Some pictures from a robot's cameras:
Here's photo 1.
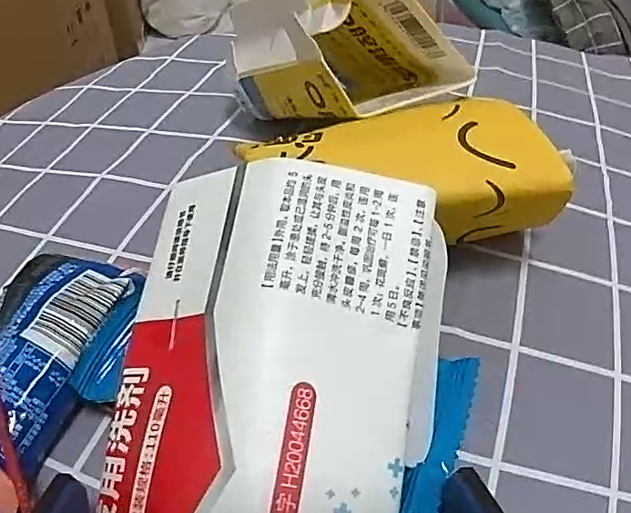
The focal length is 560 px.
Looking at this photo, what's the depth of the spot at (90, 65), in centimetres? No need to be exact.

84

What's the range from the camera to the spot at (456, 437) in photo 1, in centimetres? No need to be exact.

12

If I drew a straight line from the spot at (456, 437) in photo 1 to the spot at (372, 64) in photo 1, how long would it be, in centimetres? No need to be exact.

14

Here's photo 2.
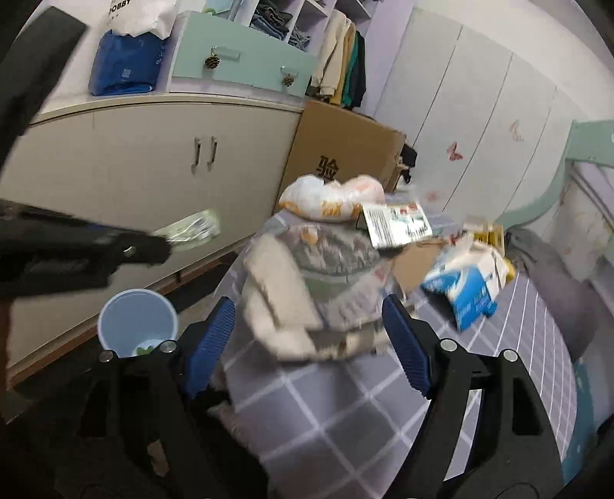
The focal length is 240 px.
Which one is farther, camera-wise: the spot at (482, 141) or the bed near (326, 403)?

spot at (482, 141)

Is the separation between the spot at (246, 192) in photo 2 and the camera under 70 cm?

No.

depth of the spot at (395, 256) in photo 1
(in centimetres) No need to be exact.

12

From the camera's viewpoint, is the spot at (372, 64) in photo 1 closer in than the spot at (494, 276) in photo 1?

No.

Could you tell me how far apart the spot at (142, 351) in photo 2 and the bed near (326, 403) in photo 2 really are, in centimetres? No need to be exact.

82

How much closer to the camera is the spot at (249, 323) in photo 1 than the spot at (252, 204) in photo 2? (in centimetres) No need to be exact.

101

